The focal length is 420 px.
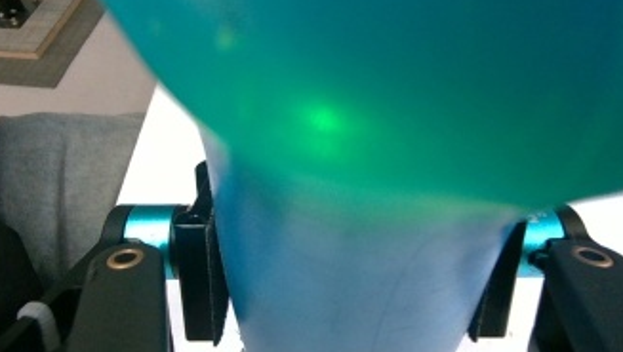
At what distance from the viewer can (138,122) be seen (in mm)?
410

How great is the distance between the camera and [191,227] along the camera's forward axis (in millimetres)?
79

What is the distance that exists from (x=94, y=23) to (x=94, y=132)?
4.290 ft

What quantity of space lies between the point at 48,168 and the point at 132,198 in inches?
6.91

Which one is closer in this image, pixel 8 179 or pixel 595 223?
pixel 595 223

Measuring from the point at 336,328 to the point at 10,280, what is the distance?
30.3 centimetres

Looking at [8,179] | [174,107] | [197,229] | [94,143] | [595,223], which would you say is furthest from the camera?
[94,143]

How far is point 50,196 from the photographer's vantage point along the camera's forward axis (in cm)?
34.5

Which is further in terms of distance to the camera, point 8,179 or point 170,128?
point 8,179

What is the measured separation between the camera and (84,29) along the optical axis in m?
1.416

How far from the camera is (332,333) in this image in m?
0.072

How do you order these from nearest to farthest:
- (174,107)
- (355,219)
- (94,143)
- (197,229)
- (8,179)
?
(355,219) → (197,229) → (174,107) → (8,179) → (94,143)

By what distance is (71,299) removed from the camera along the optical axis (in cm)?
6.9

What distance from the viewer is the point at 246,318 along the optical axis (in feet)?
0.270

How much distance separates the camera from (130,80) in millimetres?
1268

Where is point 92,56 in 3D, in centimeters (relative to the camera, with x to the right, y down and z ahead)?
(-73.9, -40.5, 133.4)

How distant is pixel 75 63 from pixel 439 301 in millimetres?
1530

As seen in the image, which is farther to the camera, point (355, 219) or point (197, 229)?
point (197, 229)

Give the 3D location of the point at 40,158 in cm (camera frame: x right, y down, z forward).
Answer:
(-24.0, -1.5, 35.1)

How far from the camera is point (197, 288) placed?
0.083 meters

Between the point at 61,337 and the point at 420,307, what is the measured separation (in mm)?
59

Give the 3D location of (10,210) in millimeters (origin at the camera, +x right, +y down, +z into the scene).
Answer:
(-247, 28, 325)

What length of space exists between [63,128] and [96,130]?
0.028m
